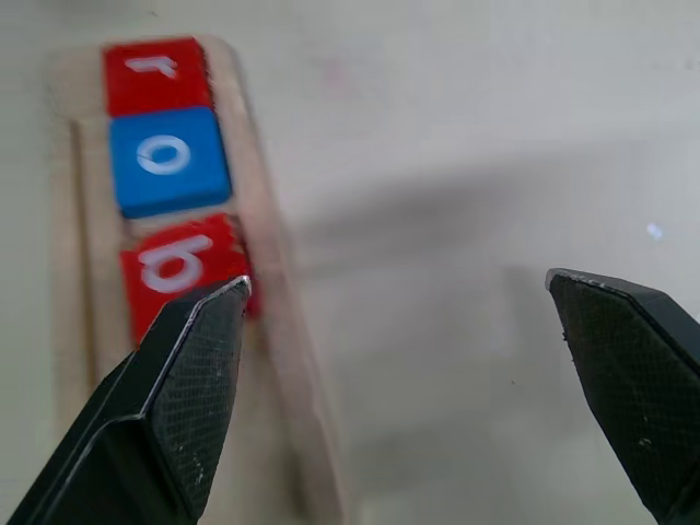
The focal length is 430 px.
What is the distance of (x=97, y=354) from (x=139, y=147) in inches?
2.58

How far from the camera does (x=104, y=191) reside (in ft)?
0.452

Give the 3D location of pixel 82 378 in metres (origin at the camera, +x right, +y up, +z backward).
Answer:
(-0.071, -0.032, -0.115)

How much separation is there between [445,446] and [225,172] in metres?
0.108

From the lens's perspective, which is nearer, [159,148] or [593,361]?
[593,361]

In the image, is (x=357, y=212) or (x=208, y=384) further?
(x=357, y=212)

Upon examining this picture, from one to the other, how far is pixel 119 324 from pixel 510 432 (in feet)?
0.370

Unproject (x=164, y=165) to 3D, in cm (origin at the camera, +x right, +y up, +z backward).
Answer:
(-5.7, 3.1, -13.6)

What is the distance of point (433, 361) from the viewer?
5.09 inches

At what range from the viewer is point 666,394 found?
0.065m

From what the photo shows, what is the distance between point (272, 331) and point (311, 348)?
0.48 inches

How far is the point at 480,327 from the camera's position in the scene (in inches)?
5.25

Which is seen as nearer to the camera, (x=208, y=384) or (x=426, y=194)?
(x=208, y=384)

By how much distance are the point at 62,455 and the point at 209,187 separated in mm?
95

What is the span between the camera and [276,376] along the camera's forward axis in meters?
0.122

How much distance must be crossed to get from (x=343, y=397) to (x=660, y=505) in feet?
0.246

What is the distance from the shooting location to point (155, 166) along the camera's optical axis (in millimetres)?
135

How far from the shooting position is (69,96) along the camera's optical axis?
152 millimetres

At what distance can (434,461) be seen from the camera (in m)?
0.117

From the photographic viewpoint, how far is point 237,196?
14.3 cm

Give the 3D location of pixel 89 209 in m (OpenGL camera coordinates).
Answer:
(-0.080, 0.017, -0.134)
